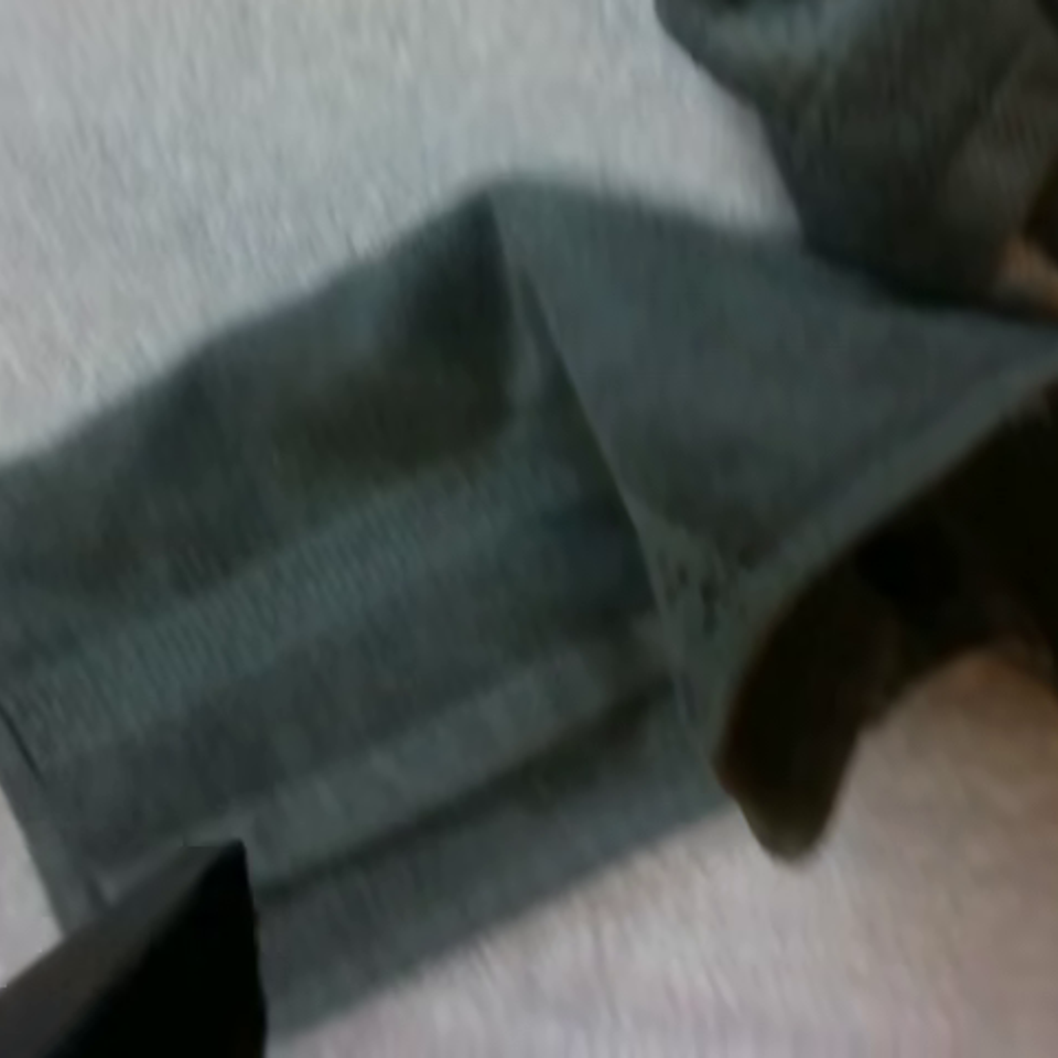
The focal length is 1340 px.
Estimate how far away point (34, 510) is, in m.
0.334
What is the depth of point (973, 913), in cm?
29.9
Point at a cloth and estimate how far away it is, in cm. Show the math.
Pixel: (598, 494)
Edges: (423, 227), (664, 829)
Size in pixels = sqrt((664 - 423)**2 + (829 - 227)**2) = 648 px
Real size ~ 15.0 cm
Depth = focal length * real size / size in pixels = 1340 * 15.0 / 648 = 31.0 cm
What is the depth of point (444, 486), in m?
0.321
